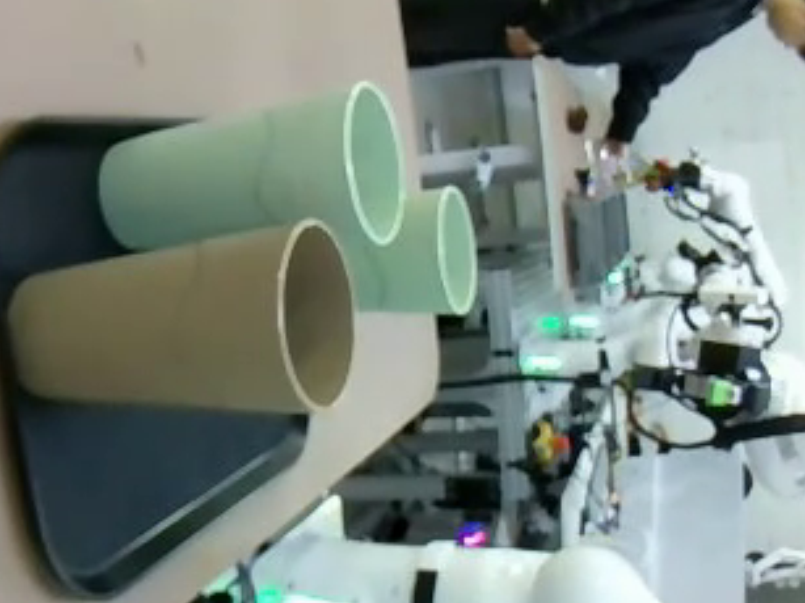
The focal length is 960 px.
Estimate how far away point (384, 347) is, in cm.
97.2
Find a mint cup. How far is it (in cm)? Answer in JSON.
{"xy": [423, 271], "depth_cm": 60.7}
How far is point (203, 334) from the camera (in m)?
0.405
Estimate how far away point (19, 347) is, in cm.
46.1
